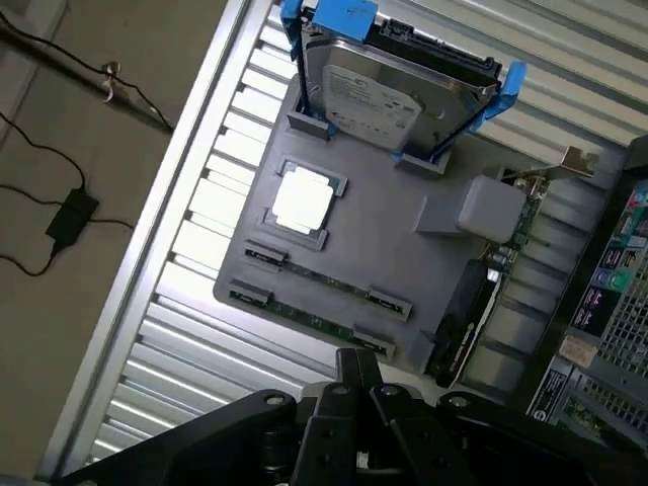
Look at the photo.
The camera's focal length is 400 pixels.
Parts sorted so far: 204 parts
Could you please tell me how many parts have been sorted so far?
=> 204 parts
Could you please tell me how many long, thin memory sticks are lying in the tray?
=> There are two memory sticks in the tray.
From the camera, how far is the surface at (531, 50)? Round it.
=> Around 0.34 metres.
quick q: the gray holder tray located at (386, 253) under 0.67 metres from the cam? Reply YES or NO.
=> YES
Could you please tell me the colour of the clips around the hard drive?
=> Bright blue
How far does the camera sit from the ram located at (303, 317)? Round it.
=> About 0.34 metres.
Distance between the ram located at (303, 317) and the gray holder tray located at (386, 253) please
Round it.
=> Just about 0.09 metres.
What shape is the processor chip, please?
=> Roughly square
